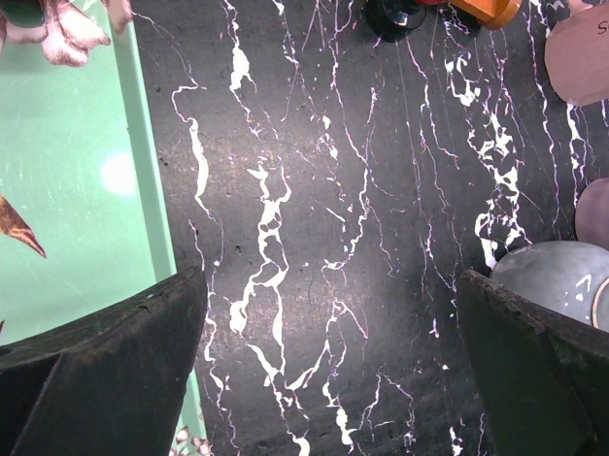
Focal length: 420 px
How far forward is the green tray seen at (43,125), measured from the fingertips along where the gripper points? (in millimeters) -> 103 millimeters
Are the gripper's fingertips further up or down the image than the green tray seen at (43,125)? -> down
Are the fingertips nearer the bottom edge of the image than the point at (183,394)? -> no
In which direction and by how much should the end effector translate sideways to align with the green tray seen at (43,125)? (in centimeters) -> 15.6 centimeters to the left
